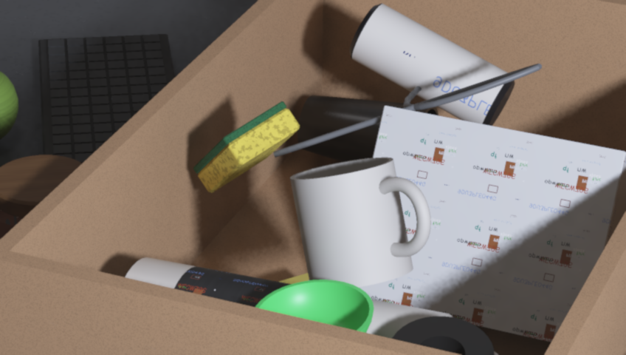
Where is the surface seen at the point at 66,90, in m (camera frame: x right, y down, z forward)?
(-0.235, -0.083, 1.990)

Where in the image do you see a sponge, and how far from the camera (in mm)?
(246, 146), 1595 mm

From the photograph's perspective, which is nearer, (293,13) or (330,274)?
(330,274)

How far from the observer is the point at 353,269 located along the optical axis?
145.7cm

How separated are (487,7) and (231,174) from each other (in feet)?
1.156

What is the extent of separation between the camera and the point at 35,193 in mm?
1565

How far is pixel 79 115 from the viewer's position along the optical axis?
194.8cm

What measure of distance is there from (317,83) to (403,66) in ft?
0.738

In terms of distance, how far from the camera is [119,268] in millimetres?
1605

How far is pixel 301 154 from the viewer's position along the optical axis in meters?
1.911

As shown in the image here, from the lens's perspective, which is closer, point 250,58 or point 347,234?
point 347,234

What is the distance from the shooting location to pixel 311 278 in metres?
1.482

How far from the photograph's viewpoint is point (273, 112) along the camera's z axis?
161.0 cm

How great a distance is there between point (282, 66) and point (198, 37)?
0.307 meters

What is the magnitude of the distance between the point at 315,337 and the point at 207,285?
0.553 feet

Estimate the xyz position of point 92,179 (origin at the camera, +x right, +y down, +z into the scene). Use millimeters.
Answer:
(-161, 1, 1529)

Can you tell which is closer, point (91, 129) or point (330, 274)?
point (330, 274)

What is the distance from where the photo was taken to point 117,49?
2.073 metres
